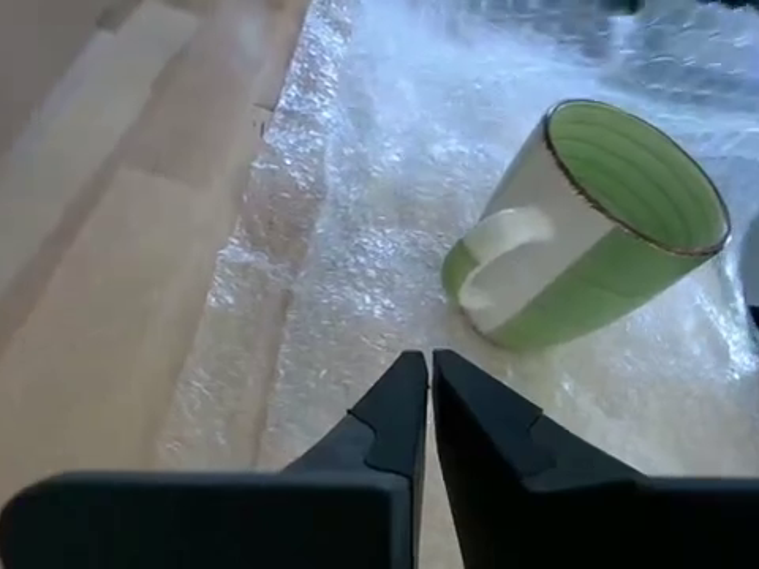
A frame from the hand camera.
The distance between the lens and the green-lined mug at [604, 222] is 18.1 centimeters.
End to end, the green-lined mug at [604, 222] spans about 11.6 centimeters.
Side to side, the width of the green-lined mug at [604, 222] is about 7.5 centimeters.
